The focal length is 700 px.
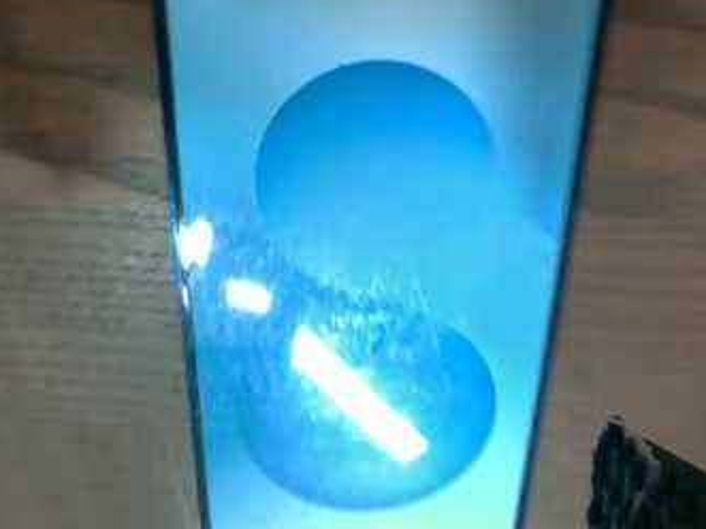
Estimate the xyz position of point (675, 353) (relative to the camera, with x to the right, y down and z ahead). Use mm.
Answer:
(69, 19, 161)

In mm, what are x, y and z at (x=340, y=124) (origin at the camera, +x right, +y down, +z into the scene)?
(-3, -25, 123)

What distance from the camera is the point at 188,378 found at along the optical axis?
0.15m

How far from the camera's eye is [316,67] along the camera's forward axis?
0.12 m

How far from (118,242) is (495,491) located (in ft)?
0.33

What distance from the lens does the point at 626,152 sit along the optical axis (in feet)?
0.46

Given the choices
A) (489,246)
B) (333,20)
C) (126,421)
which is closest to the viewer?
(333,20)

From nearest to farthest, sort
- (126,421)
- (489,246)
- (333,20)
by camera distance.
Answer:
(333,20) → (489,246) → (126,421)

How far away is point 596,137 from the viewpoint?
13.7 centimetres

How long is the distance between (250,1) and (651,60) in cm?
7.4

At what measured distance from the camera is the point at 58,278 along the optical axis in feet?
0.46

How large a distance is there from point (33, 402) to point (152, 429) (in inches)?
1.10

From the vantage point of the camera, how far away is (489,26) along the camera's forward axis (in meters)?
0.12

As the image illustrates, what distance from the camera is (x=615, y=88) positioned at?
0.13 metres

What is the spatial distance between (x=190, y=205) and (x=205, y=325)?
0.086 feet

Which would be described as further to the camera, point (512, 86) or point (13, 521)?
point (13, 521)

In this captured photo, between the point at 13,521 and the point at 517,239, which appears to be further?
the point at 13,521

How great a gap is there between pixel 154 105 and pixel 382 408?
0.08 meters

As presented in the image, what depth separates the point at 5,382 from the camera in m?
0.15

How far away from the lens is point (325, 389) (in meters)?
0.15

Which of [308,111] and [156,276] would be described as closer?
[308,111]

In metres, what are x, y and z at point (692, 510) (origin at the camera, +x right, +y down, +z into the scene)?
(0.038, 0.028, 0.084)
